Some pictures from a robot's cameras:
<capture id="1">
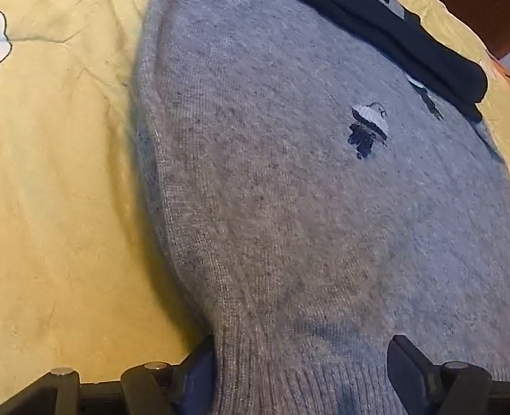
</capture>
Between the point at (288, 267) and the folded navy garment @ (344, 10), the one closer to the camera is the point at (288, 267).
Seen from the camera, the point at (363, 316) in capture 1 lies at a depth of 0.196 meters.
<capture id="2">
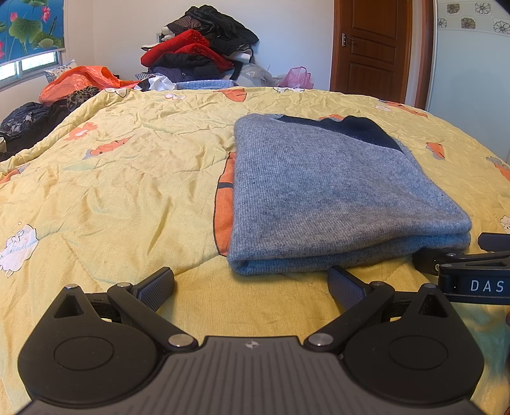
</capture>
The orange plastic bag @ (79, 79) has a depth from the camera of 0.680 meters.
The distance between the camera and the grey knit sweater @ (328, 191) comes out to 0.179 meters.
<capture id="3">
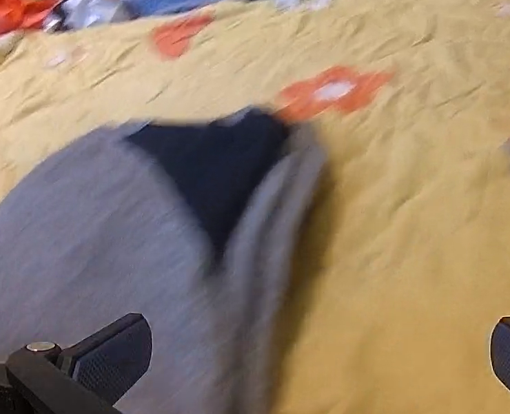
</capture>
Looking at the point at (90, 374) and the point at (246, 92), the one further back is the point at (246, 92).
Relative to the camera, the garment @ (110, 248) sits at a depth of 0.258 meters.
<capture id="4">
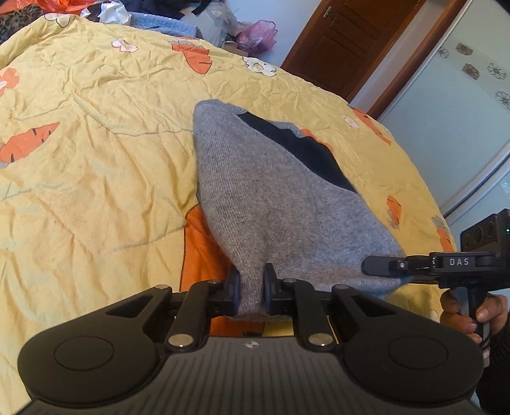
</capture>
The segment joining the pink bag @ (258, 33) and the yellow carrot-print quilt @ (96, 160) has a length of 1.918 meters.
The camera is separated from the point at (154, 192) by 0.213 meters.
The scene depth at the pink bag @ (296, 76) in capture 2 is 1.828 meters.
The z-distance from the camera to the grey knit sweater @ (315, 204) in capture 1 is 0.220 meters.
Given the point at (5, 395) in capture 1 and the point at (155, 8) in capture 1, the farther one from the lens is the point at (155, 8) in capture 1.
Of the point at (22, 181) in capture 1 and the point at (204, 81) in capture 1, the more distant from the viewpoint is the point at (204, 81) in capture 1.
